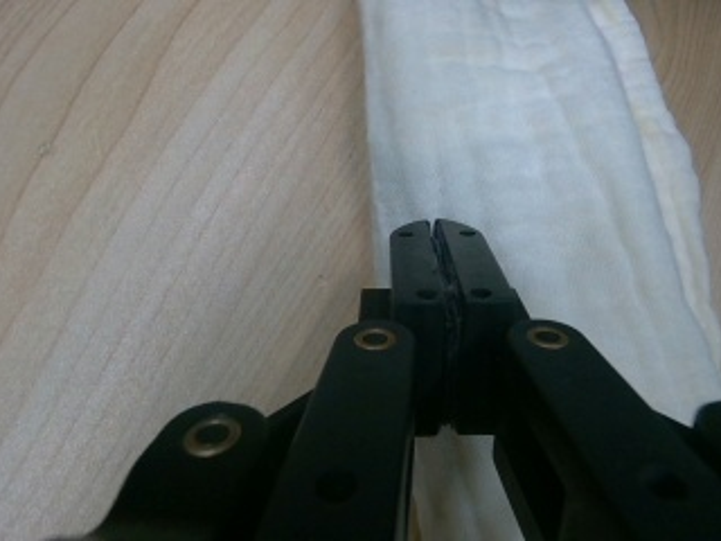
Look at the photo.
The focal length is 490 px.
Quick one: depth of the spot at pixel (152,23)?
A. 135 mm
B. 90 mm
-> A
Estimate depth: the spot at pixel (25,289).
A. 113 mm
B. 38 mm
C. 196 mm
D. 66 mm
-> A
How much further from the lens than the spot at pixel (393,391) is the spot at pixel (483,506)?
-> 24 mm
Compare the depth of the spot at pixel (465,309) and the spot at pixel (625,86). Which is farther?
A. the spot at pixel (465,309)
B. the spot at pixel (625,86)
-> B
